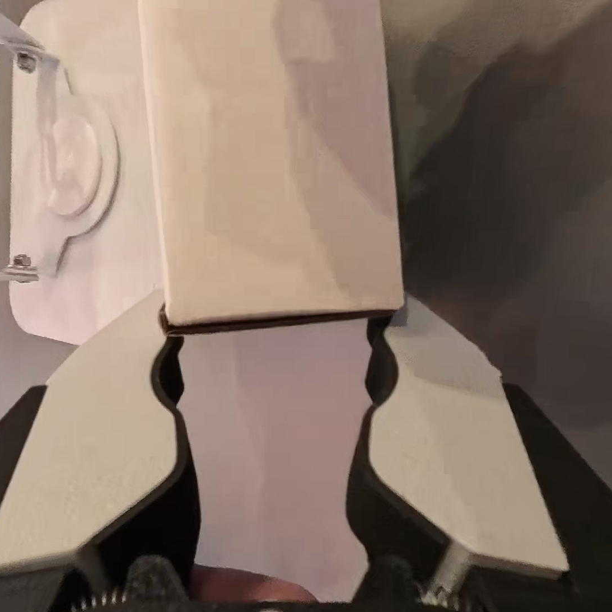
Q1. Which one's further back, pixel (345,325) or pixel (526,477)?
Options: pixel (345,325) | pixel (526,477)
A1. pixel (345,325)

Q2. hey which is further back, pixel (335,30) or pixel (540,0)
Options: pixel (540,0) | pixel (335,30)
A2. pixel (540,0)

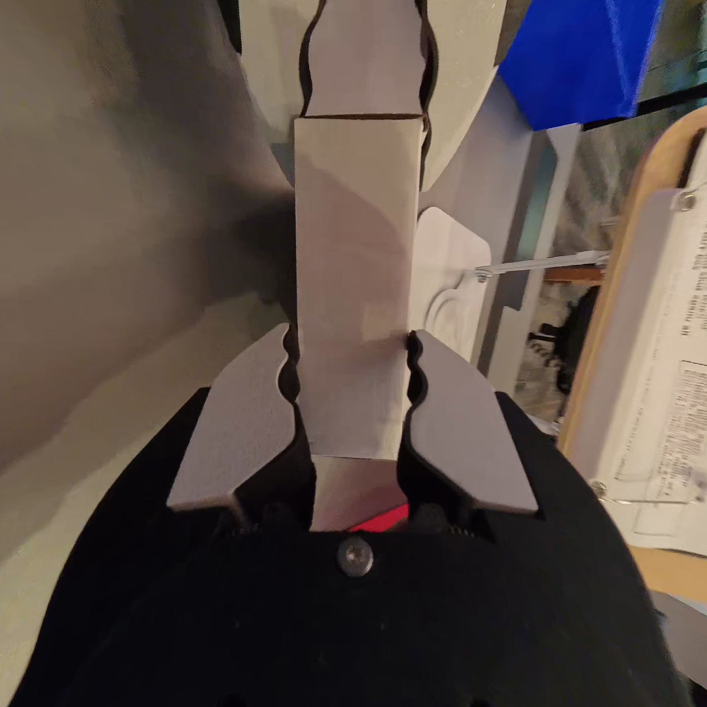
Q3. Which one's further back, pixel (71,326) or pixel (597,194)?
Options: pixel (597,194) | pixel (71,326)
A3. pixel (597,194)

Q4. hey which is further back, pixel (27,394) or pixel (560,170)
Options: pixel (560,170) | pixel (27,394)
A4. pixel (560,170)

